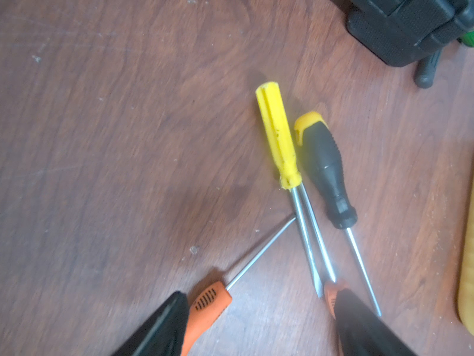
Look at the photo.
(1) Suppose the black-handled screwdriver seen at (320, 155) and the orange-handled screwdriver seen at (213, 300) switched positions. On which side of the orange-handled screwdriver seen at (213, 300) would the black-handled screwdriver seen at (320, 155) then be, right or left?
Solution: left
(2) Which of the orange-handled screwdriver seen at (213, 300) or the black-handled screwdriver seen at (320, 155) could be slid right, as the camera sees it, without getting any closer to the other?
Solution: the black-handled screwdriver
(3) Suppose the image is a map with north at the bottom. Is the black-handled screwdriver seen at (320, 155) north of the orange-handled screwdriver seen at (213, 300)?
Solution: no
(4) Compared with the black-handled screwdriver seen at (320, 155), does the orange-handled screwdriver seen at (213, 300) have more room between it and the photo's bottom edge?
Solution: no
